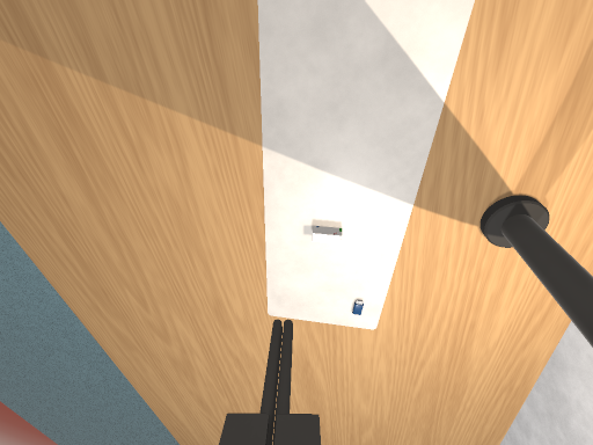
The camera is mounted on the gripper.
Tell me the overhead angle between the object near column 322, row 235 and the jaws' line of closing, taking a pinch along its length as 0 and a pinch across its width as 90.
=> 2°
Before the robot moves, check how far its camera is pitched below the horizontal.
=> 56°
